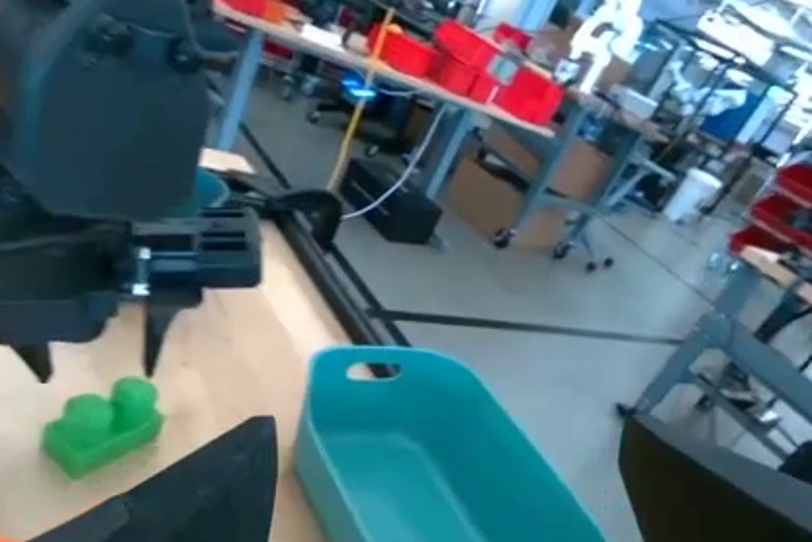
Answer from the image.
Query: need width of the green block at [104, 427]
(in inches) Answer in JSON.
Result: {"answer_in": 1.6}
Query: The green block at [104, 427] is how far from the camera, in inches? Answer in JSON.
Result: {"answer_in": 13.9}
